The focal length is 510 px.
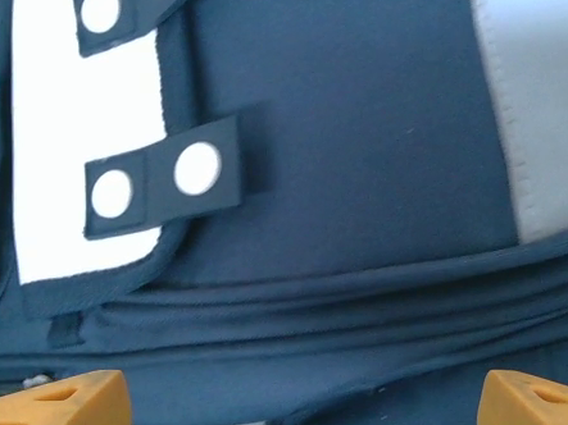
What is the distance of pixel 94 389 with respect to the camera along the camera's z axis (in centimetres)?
8.3

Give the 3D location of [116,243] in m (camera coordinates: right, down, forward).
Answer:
(-0.050, 0.009, 0.152)

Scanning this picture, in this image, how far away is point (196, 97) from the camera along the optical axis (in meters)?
0.15

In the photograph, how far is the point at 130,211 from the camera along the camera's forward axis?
150 millimetres

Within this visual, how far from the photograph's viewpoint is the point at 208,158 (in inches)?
5.46

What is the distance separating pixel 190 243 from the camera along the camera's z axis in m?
0.15

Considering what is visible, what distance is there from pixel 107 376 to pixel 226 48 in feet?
0.34

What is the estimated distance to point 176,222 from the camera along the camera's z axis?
0.14 m

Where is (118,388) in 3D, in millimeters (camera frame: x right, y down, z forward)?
(-30, 32, 92)

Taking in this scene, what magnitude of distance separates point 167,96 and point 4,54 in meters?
0.08

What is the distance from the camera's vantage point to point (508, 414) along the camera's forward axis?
0.266 ft

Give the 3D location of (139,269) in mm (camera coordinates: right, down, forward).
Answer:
(-42, 17, 148)

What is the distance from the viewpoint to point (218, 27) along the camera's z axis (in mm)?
155

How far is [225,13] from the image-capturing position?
155mm
